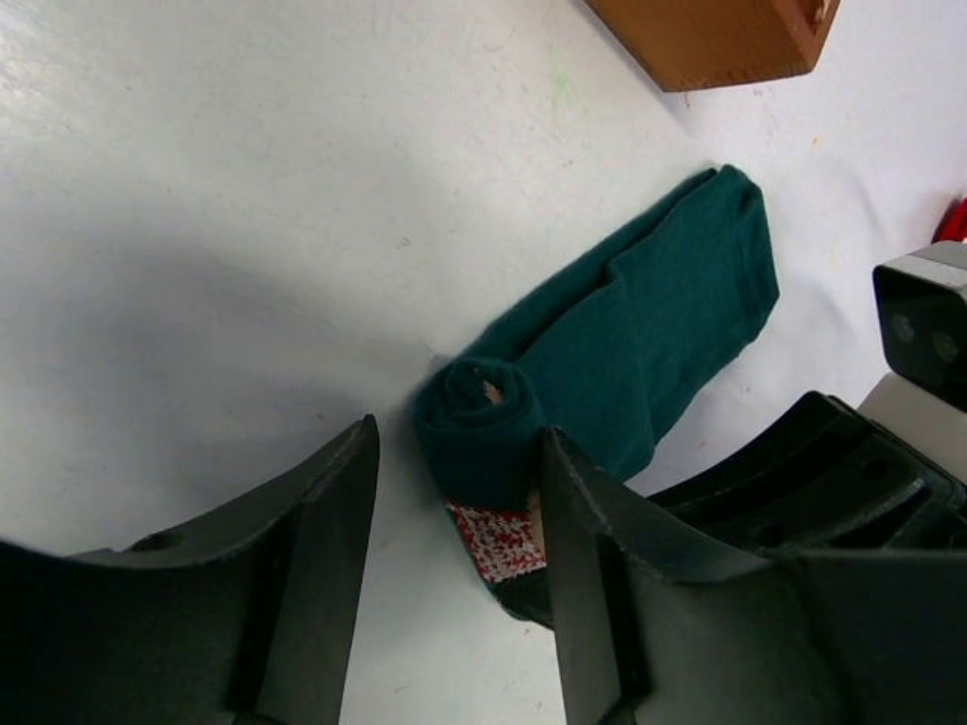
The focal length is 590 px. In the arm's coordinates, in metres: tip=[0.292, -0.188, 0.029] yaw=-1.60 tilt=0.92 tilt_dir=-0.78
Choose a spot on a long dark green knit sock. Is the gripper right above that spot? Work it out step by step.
Long dark green knit sock: pixel (602, 355)
Where the gripper would land: (443, 429)
Gap right in the image ≈ 0.066 m
Gap up in the image ≈ 0.009 m
Image right, in the arm's axes = (cos(yaw), sin(yaw)) = (cos(-1.60), sin(-1.60)) = (-0.029, -1.000)
Image up, in the arm's axes = (-sin(yaw), cos(yaw)) = (1.000, -0.029)
Move = gap right × image right + gap up × image up = 0.066 × (-0.029, -1.000) + 0.009 × (1.000, -0.029) = (0.007, -0.066) m
New position = tip + move = (0.292, -0.188) + (0.007, -0.066) = (0.299, -0.254) m
Distance to move = √(0.007² + (-0.066)²) = 0.066 m
Lined up (within 0.02 m)? 0.066 ≥ 0.02, so no
